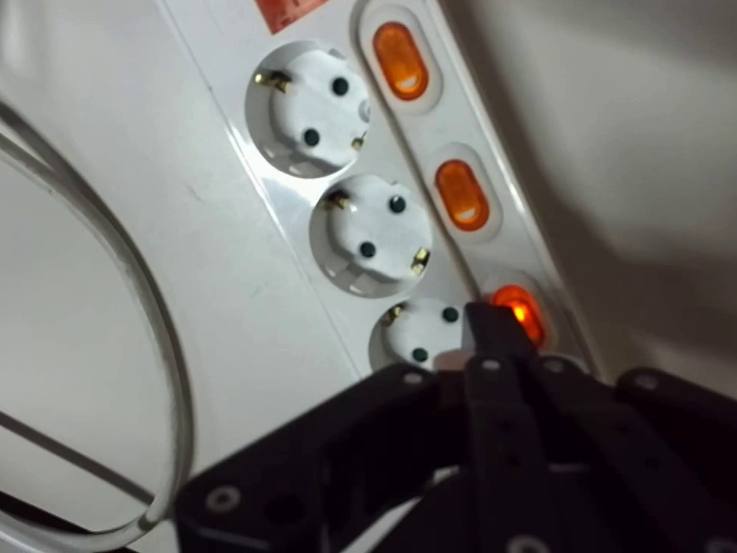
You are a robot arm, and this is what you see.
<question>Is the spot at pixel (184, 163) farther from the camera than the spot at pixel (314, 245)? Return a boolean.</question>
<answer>True</answer>
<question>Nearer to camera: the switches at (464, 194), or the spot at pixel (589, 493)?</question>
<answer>The spot at pixel (589, 493)</answer>
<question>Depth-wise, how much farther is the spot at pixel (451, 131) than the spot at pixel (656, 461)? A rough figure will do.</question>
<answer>82 mm</answer>
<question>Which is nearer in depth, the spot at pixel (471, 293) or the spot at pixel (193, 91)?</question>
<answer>The spot at pixel (471, 293)</answer>
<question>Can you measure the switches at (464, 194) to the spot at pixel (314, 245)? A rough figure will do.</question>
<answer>53 mm</answer>
